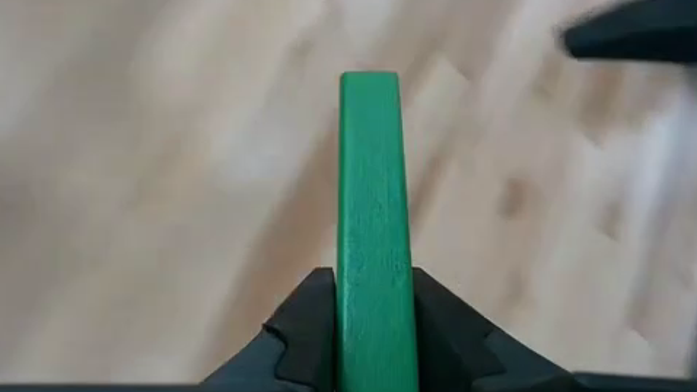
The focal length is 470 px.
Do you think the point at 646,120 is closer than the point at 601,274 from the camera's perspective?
No

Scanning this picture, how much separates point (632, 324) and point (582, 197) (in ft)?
0.38

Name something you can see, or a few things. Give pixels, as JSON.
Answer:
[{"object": "green block", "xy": [375, 242]}]

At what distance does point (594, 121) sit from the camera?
425 millimetres

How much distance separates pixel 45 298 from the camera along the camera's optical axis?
0.21 m

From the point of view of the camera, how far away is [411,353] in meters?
0.08

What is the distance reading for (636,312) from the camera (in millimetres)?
410

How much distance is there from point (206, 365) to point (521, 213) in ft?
0.82

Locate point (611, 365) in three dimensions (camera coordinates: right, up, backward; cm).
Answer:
(21.2, -13.7, -38.5)

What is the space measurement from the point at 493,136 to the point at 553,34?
5.04 inches

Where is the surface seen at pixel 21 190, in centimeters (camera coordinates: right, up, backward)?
(-15.1, 0.3, -20.8)

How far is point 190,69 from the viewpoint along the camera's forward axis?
0.843 feet

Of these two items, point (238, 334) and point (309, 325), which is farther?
point (238, 334)

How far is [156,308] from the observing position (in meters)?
0.23

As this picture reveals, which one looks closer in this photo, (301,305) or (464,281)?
(301,305)

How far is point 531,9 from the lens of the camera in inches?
16.09

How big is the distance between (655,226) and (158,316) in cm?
43.3

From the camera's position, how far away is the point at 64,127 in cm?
22.2
